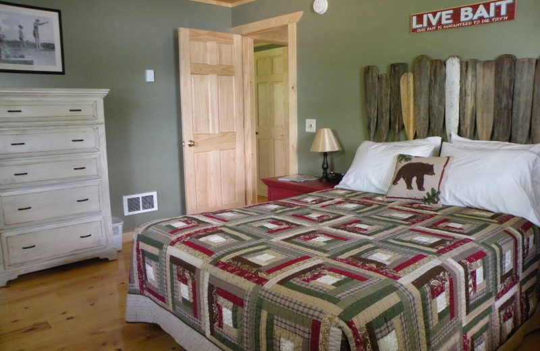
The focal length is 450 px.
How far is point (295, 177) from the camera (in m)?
4.012
